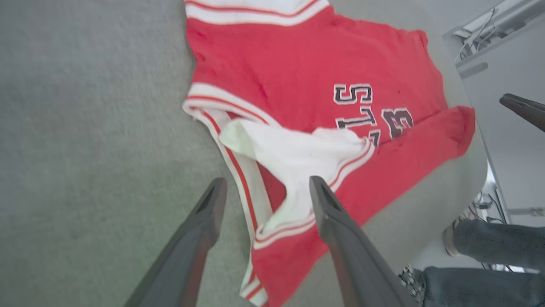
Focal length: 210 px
Can you estimate how far point x=245, y=54 is from point x=408, y=178? I need it in m.
Roughly 0.255m.

Depth to point x=360, y=57, please. I need it in m.
The depth is 0.283m.

From the camera's point of view, how much farther is point x=245, y=54 than point x=123, y=252? I need it in m.
Depth difference is 0.071m.

How far does point x=408, y=178 lie from the point of view of this shot? I need it in m.
Point x=408, y=178 sits about 0.272m away.

Tell me how far into the scene point x=370, y=108 sits, measured from the camera. I need it in m.
I'd estimate 0.264m.

Let me check the distance from point x=123, y=252 to point x=360, y=57. I need it in m.
Roughly 0.324m.

Point x=397, y=67 to point x=370, y=108, how far? I need it in m.
Estimated: 0.124m.

Work out how far point x=397, y=67 is from the camera's viewpoint. I need it in m.
It's 0.327m away.

